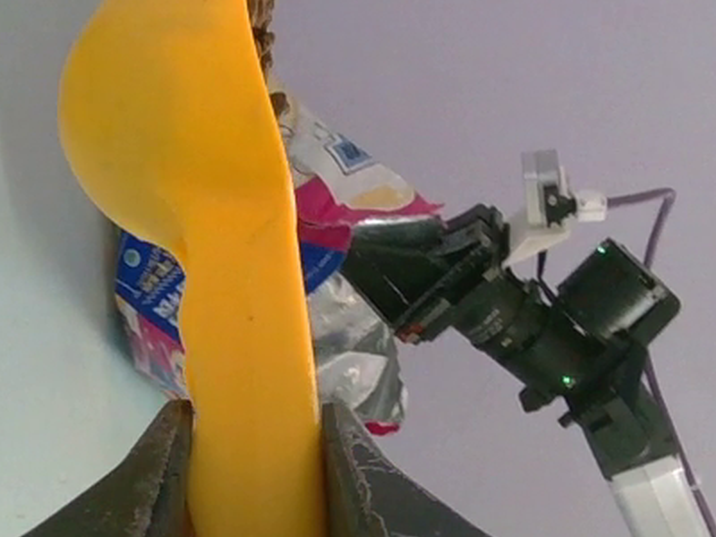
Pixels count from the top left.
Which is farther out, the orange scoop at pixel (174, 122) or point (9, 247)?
Point (9, 247)

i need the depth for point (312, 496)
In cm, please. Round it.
11 cm

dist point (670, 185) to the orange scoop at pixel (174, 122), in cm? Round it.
92 cm

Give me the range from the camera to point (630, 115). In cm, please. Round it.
96 cm

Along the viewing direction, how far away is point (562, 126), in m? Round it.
0.97 m

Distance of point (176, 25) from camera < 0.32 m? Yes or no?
Yes

